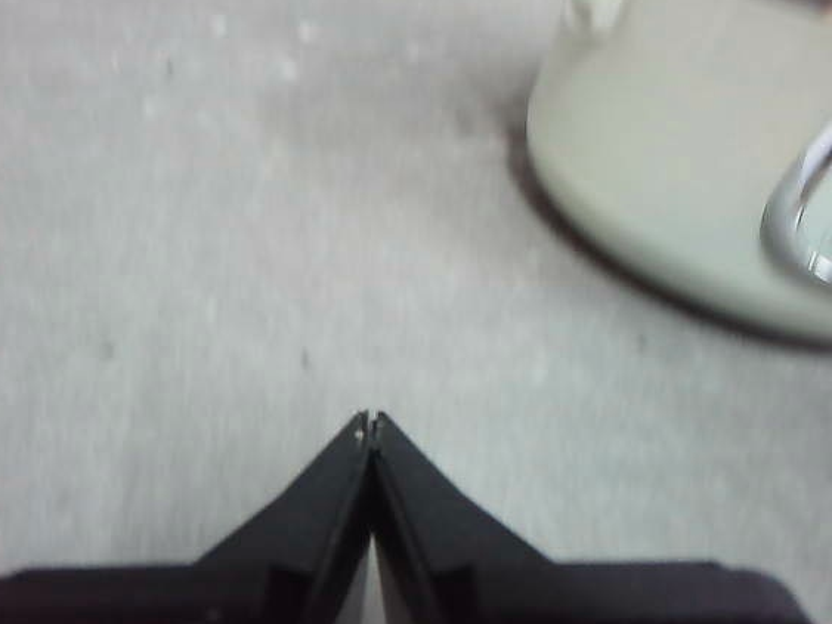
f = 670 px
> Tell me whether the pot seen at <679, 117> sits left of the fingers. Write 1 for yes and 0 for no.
0
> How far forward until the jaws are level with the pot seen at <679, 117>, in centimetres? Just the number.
15.8
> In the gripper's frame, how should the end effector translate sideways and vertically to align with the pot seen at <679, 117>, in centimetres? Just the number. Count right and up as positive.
[12.1, 4.6]
